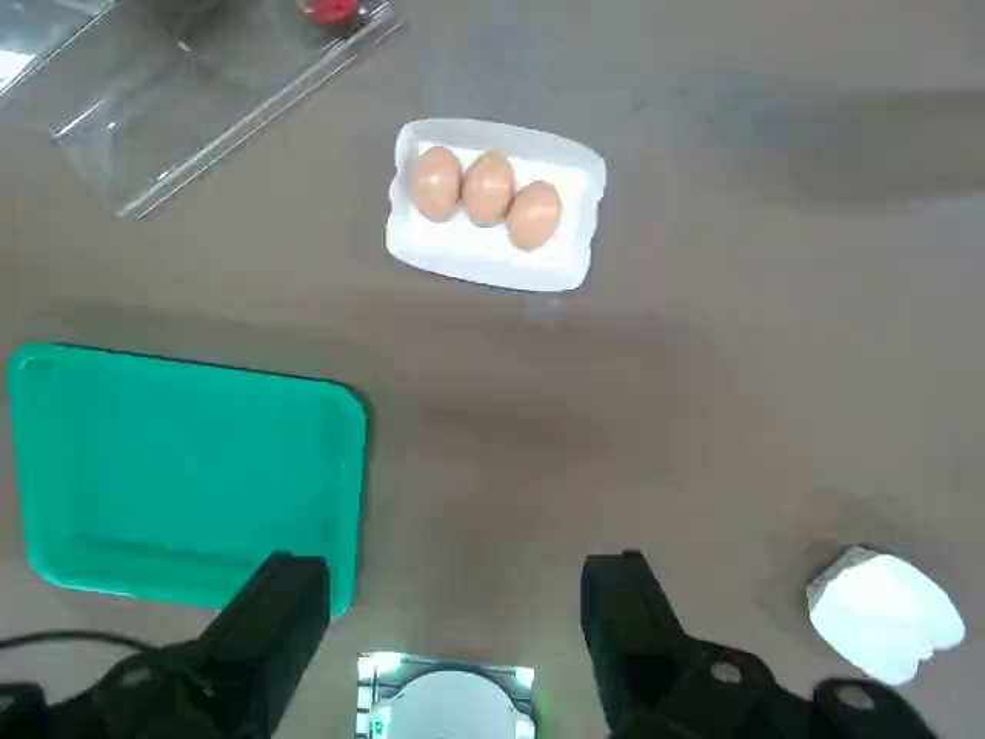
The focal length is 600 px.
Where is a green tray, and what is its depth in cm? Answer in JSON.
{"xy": [170, 473], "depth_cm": 59.6}
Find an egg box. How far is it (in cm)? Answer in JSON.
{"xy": [459, 250], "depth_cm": 51.1}
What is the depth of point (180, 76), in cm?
48.5
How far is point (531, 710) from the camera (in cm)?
68.4
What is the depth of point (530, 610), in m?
0.64
